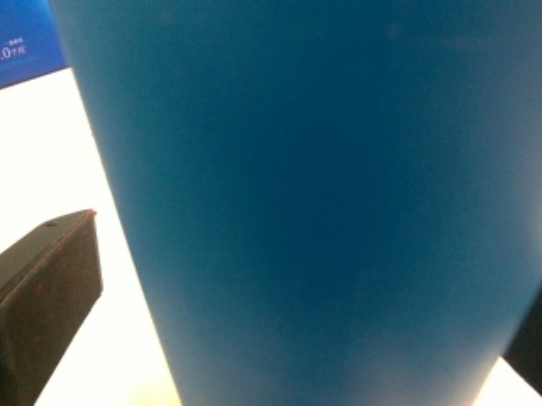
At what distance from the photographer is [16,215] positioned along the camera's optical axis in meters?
0.23

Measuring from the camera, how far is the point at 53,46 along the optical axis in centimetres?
41.0

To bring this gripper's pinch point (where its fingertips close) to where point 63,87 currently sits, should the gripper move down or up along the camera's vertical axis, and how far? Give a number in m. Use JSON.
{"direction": "up", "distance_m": 0.141}

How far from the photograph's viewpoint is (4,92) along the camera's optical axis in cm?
40.1

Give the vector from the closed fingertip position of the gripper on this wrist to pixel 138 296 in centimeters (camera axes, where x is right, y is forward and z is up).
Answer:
(-6.5, 6.7, -3.9)

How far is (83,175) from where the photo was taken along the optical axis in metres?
0.26

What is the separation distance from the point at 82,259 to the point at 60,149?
0.26 meters

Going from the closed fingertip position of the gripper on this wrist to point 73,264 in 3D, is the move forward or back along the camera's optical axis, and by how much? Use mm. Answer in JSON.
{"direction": "back", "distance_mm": 36}

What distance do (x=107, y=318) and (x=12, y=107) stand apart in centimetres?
32.2

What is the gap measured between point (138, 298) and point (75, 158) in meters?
0.16

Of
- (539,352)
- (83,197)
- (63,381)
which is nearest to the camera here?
(539,352)

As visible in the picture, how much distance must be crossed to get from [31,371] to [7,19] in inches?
18.25

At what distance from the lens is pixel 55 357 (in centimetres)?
7.0

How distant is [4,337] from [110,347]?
0.12 m

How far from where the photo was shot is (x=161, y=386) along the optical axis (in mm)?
146

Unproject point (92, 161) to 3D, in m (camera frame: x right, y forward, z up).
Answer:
(-0.141, 0.277, 0.033)

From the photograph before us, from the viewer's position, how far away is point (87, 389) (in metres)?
0.15

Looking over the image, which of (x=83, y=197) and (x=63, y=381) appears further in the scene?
(x=83, y=197)

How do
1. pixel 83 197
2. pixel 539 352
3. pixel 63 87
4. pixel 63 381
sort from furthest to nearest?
pixel 63 87 > pixel 83 197 > pixel 63 381 > pixel 539 352

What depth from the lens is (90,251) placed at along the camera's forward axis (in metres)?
0.08

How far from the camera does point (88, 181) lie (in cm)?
25.7

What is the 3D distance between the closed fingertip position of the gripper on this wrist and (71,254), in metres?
0.06

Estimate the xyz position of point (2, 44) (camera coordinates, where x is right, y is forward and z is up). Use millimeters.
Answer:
(-303, 385, 179)

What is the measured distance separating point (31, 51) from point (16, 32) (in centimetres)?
2.3

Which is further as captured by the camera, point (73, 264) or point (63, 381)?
point (63, 381)

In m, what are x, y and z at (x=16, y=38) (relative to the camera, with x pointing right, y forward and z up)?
(-0.289, 0.388, 0.188)

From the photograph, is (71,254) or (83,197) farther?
(83,197)
